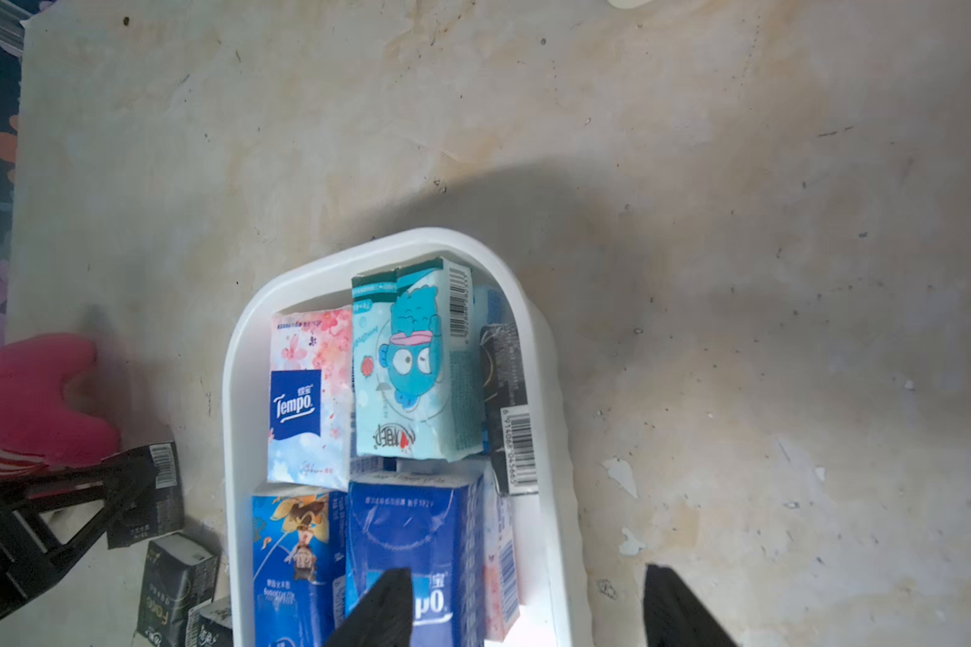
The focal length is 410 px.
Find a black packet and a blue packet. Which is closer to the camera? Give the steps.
Black packet: at (181, 568), depth ≈ 27.0 cm
Blue packet: at (299, 525), depth ≈ 17.6 cm
Depths: 17.6 < 27.0
Answer: blue packet
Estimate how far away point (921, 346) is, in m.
0.151
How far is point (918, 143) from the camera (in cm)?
15.4
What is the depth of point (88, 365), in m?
0.355
